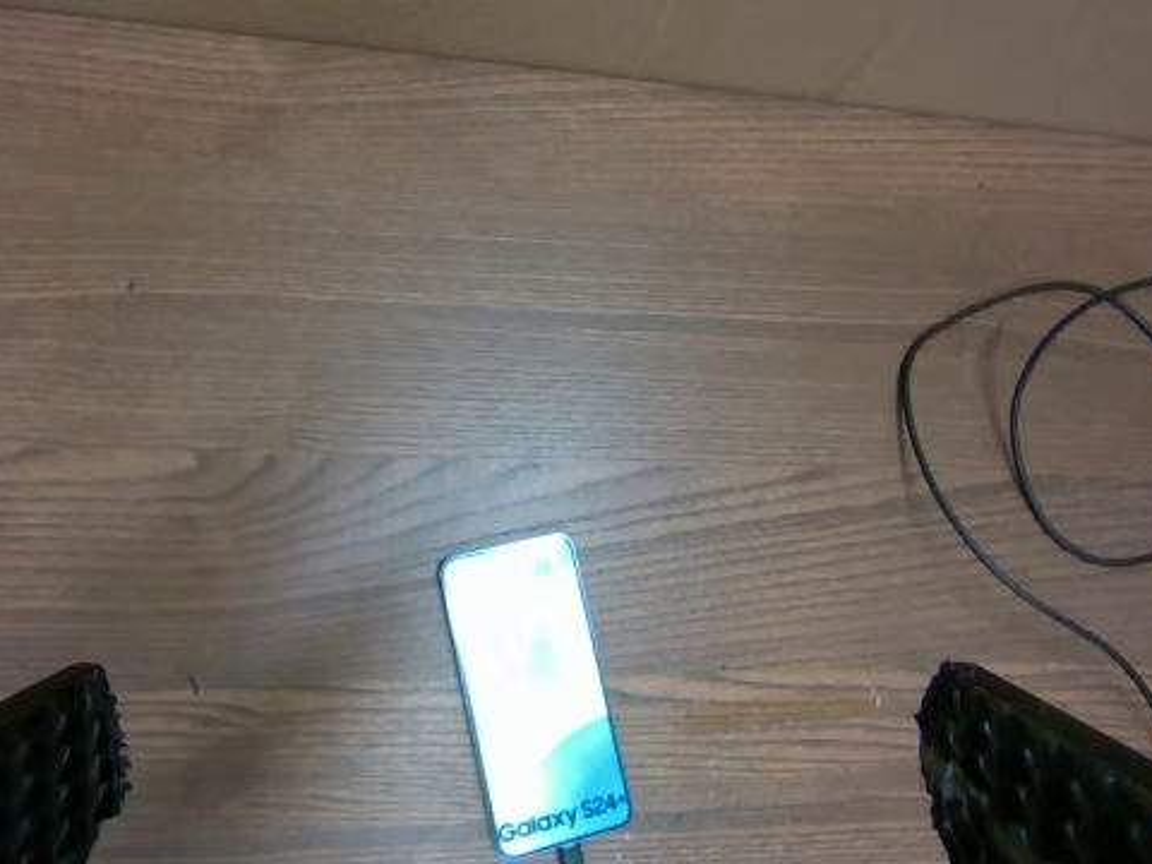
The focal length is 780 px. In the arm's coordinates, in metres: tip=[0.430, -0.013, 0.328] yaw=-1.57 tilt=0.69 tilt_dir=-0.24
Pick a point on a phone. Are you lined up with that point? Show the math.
Phone: pixel (512, 589)
Where the gripper would land, going straight down: (368, 624)
Error right in the picture ≈ 0.076 m
Error up in the picture ≈ 0.020 m
Picture right, in the arm's axes = (cos(yaw), sin(yaw)) = (cos(-1.57), sin(-1.57)) = (0.001, -1.000)
Picture up, in the arm's axes = (-sin(yaw), cos(yaw)) = (1.000, 0.001)
Move = error right × picture right + error up × picture up = 0.076 × (0.001, -1.000) + 0.020 × (1.000, 0.001) = (0.020, -0.076) m
Goal = tip + move = (0.430, -0.013) + (0.020, -0.076) = (0.450, -0.089) m
Distance to move = √(0.020² + (-0.076)²) = 0.079 m
Lined up (within 0.02 m)? 0.079 ≥ 0.02, so no
